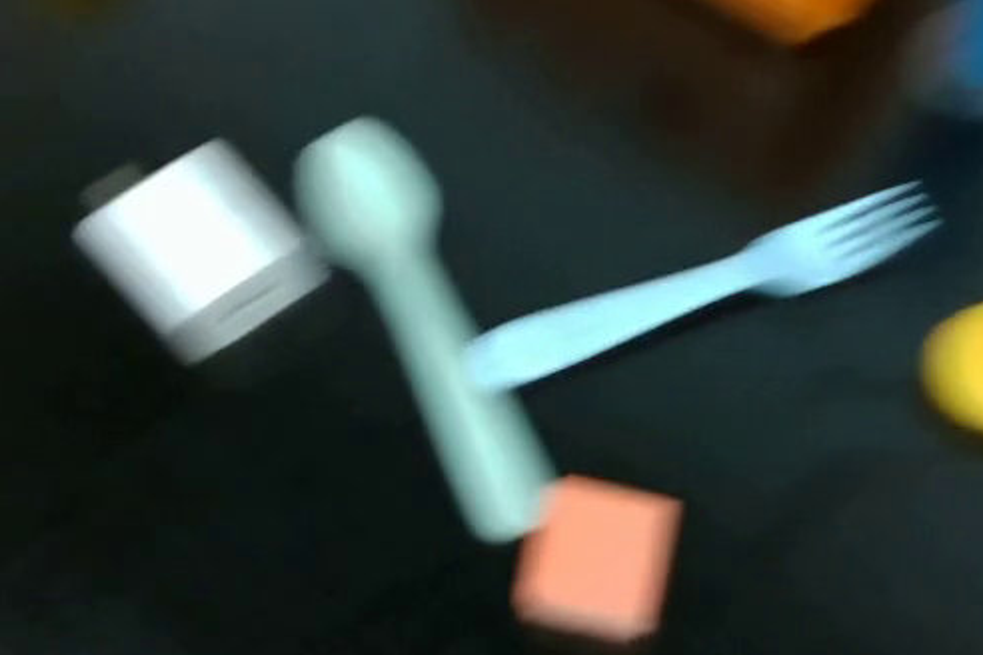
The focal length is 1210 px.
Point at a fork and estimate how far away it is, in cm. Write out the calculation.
Location: (704, 292)
Edge pixels: (472, 373), (935, 210)
Apparent size = √((935 - 472)² + (373 - 210)²) = 491 px
Actual size ≈ 18.1 cm
Distance = focal length × actual size / apparent size = 1210 × 18.1 / 491 = 44.6 cm
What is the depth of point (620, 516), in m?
0.359
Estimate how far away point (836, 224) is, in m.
0.442
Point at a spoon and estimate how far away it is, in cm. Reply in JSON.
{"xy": [420, 322], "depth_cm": 42.2}
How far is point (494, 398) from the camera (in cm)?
41.3
